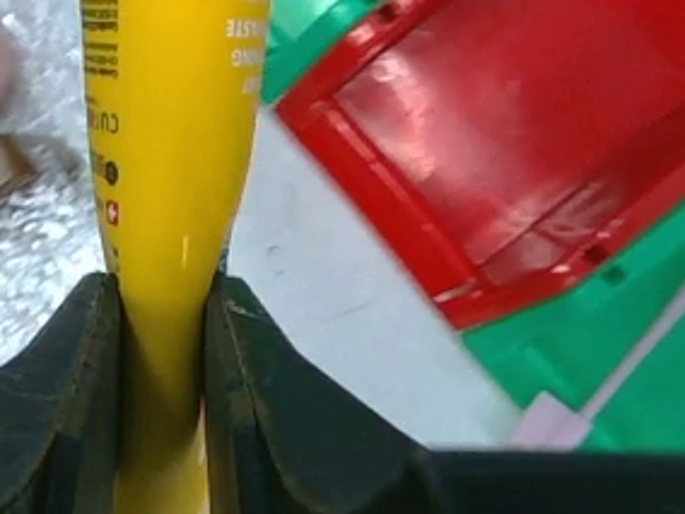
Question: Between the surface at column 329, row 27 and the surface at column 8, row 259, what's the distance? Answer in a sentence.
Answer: The real-world distance between the surface at column 329, row 27 and the surface at column 8, row 259 is approximately 0.188 meters.

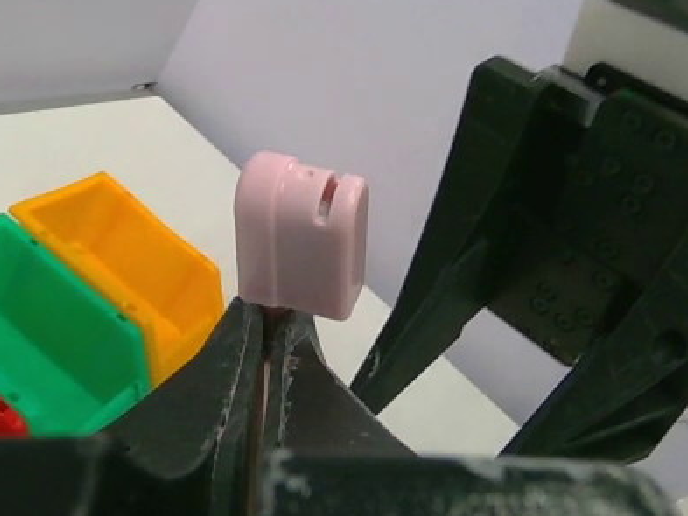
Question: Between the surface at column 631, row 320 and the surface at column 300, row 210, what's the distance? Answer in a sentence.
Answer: The real-world distance between the surface at column 631, row 320 and the surface at column 300, row 210 is approximately 0.112 meters.

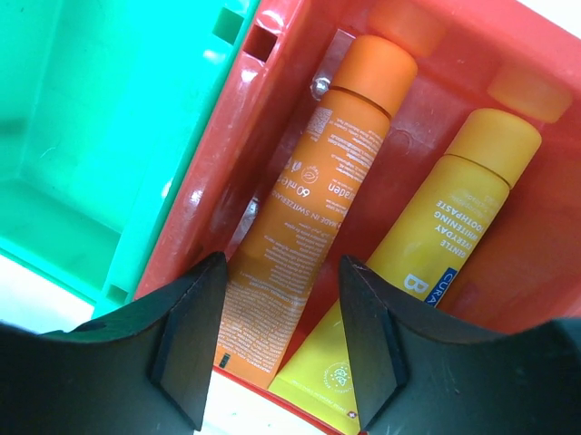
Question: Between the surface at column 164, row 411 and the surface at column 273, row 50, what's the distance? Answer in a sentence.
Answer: The real-world distance between the surface at column 164, row 411 and the surface at column 273, row 50 is approximately 0.085 meters.

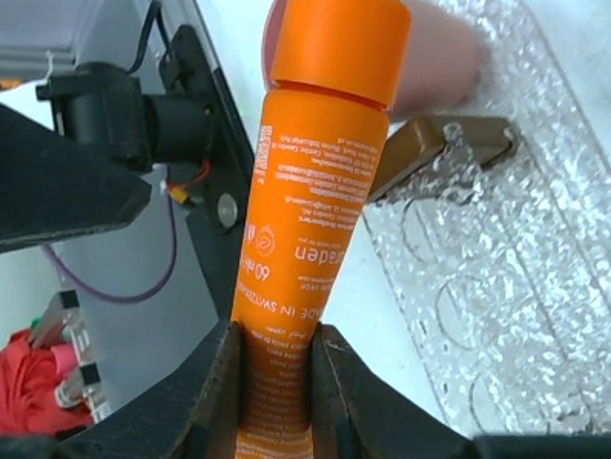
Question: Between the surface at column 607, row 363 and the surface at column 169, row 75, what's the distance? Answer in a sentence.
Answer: The real-world distance between the surface at column 607, row 363 and the surface at column 169, row 75 is approximately 0.469 meters.

